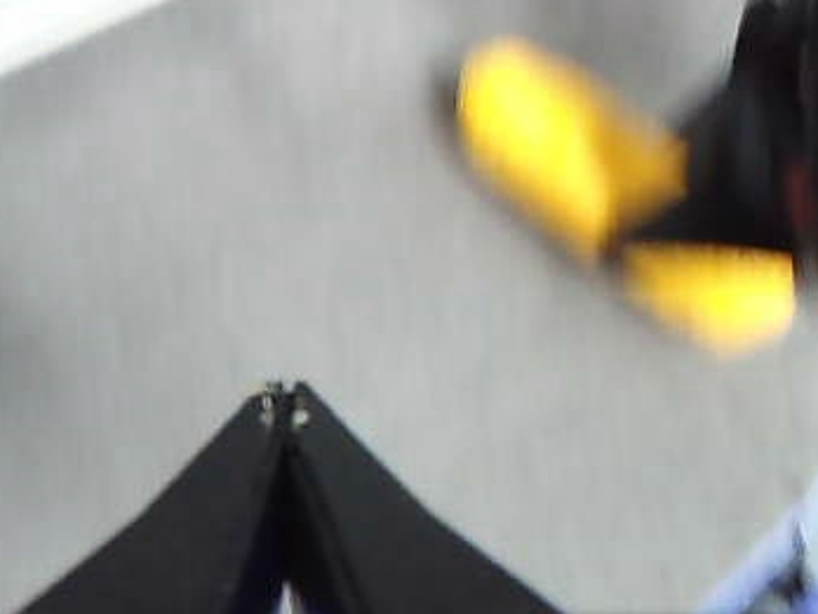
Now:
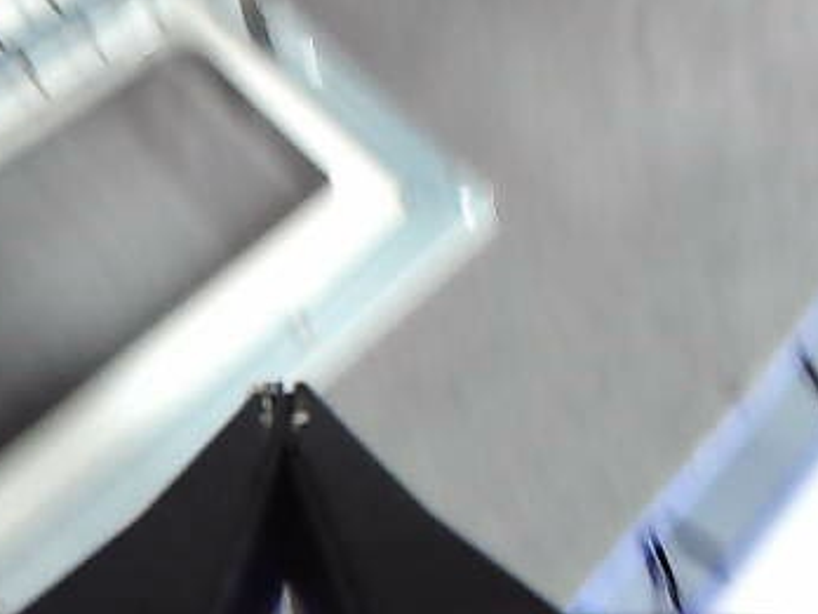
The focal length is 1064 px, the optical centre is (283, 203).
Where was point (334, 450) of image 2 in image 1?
on the gripper
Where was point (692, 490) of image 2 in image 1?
[748, 592]
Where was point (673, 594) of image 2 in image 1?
out of view
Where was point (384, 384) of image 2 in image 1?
[455, 442]
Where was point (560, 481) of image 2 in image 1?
[621, 566]
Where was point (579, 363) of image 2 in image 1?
[651, 440]
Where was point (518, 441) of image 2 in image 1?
[582, 517]
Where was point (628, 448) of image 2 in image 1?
[691, 539]
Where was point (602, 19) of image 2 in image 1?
[708, 66]
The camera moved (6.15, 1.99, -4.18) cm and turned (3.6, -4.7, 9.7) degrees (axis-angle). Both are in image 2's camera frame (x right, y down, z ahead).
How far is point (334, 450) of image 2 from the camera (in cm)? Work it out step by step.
Same point in image 1: it moves with the camera, so can't triangulate
Depth by eye ≈ 10.9 cm
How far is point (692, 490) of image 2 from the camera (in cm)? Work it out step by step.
Same point in image 1: (748, 592)
Lens distortion: small
With the camera's turn undone = (748, 592) rotated by (-3.6, 4.7, -9.7) degrees = (939, 590)
Parallax in x = 939 - 692 = 247 px
Pixels from centre = 939 - 283 = 656 px
Depth = (focal length * move right - pixels from centre * move ahead) / parallax = (1064 * 6.15 - 656 * (-4.18)) / 247 = (6543.6 - (-2742.08)) / 247 = 9285.68 / 247 = 37.6 cm
